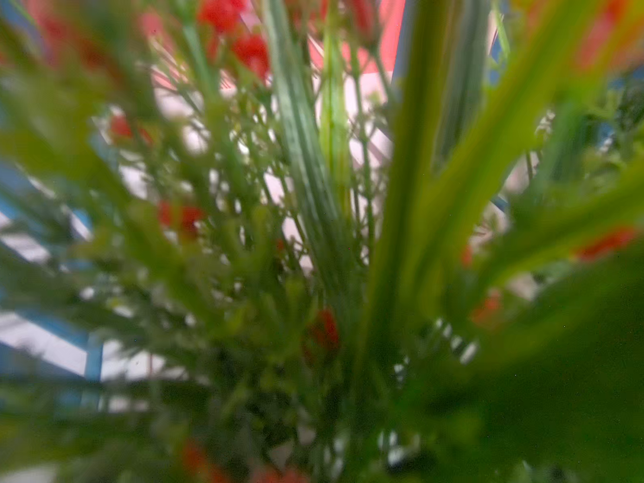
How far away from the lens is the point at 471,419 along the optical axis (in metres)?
0.072

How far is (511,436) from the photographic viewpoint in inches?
2.60

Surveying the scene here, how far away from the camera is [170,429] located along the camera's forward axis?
0.264 feet

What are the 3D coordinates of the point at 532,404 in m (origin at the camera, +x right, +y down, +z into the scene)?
(0.050, 0.036, 0.062)

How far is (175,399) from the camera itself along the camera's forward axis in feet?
0.295

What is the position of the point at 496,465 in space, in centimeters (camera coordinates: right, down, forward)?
(4.6, 5.5, 6.9)

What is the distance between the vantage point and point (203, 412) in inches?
3.89

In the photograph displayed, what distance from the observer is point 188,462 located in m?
0.086

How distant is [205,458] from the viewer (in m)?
0.092

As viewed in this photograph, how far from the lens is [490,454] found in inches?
2.75

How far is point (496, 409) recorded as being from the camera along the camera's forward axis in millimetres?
67
